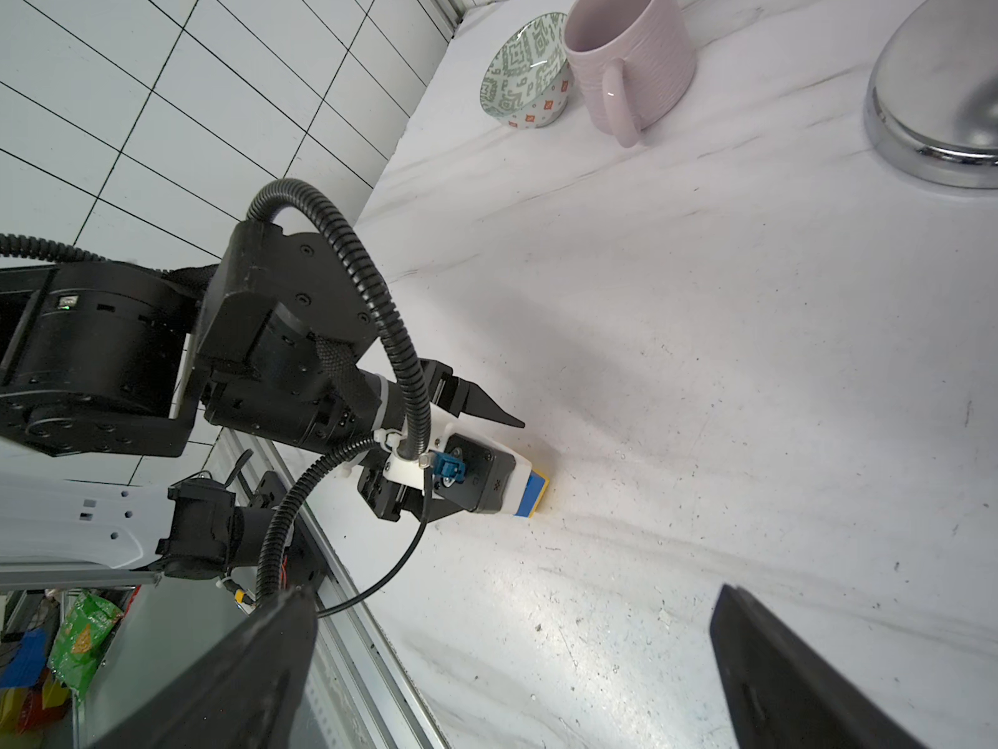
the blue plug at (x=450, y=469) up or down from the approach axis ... down
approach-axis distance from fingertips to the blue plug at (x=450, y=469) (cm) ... 11.2
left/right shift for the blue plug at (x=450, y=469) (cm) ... 3.4 left
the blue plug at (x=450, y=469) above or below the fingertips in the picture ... above
